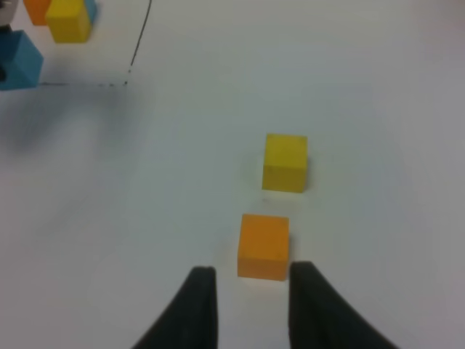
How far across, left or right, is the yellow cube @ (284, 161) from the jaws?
53 millimetres to the right

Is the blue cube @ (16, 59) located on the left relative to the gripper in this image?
yes

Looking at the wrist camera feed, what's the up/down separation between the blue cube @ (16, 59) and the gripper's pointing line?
17 millimetres up

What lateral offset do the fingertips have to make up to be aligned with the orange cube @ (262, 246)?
27 millimetres to the right

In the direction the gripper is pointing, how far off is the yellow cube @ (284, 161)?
285 millimetres

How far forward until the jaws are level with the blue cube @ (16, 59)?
297 millimetres

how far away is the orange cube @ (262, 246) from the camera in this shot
363 millimetres

